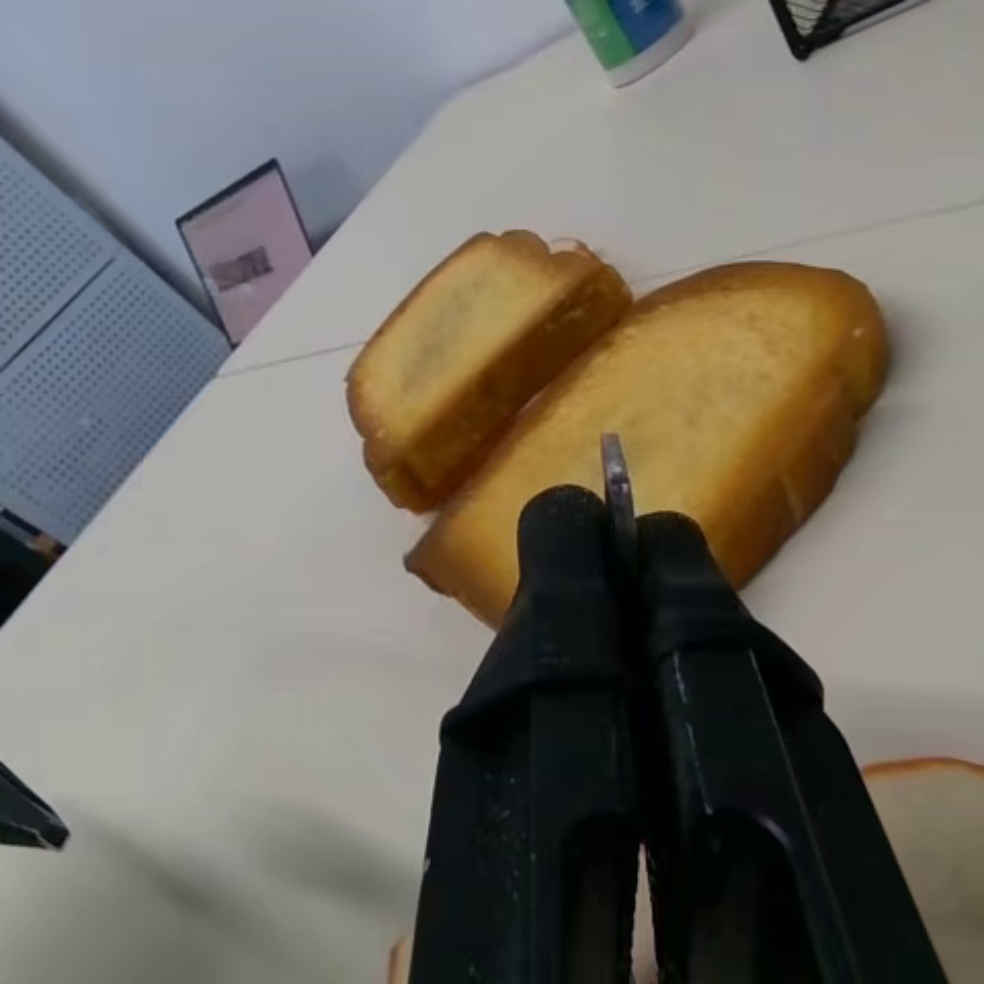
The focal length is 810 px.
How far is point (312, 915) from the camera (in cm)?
20.8
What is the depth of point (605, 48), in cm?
48.5
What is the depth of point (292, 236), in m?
0.954
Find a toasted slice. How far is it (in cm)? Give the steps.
Location: (507, 308)
Edge pixels: (365, 460), (567, 251)
Span in pixels = √((567 − 365)² + (460 − 251)²) = 291 px
Real span ≈ 10.8 cm
Distance = focal length × real span ÷ span in pixels = 810 × 10.8 ÷ 291 = 30.1 cm
